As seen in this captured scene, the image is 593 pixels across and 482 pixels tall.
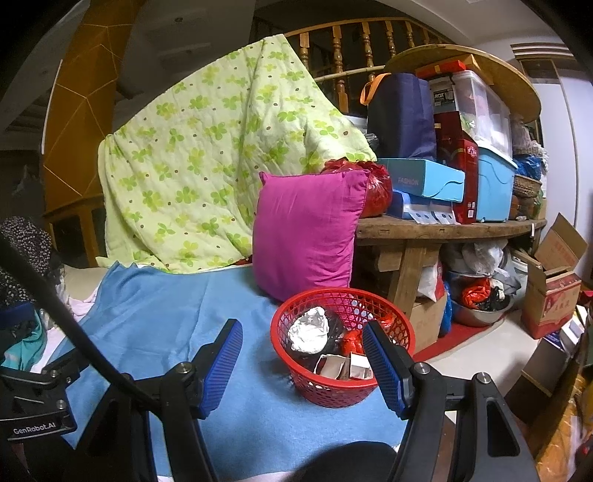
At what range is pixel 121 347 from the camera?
442mm

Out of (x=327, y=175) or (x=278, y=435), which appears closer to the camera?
(x=278, y=435)

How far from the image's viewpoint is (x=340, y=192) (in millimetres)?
450

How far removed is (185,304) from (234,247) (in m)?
0.475

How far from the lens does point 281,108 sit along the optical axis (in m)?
0.825

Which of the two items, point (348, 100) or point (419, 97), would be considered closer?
point (419, 97)

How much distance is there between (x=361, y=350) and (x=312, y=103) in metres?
0.971

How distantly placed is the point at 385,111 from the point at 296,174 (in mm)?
414

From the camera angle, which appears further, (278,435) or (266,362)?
(266,362)

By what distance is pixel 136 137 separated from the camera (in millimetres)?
903

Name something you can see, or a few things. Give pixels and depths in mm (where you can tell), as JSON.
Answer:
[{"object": "crumpled white paper wad", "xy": [309, 330], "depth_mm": 313}, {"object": "blue blanket", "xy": [148, 326], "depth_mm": 537}, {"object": "wooden table", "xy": [445, 229], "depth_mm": 608}, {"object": "magenta pillow", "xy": [305, 233], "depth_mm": 508}, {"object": "green clover quilt", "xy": [207, 163], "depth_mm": 1057}, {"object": "red mesh basket", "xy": [322, 386]}]

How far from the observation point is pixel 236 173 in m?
1.092

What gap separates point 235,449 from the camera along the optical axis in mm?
257

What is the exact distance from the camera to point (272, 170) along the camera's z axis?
0.851 meters

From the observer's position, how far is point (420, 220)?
585 millimetres

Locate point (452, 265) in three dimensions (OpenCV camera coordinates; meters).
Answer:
(0.835, 0.020, 1.049)

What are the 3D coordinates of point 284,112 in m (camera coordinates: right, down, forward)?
(-0.066, -0.623, 0.805)

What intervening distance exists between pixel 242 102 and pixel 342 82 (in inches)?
27.18
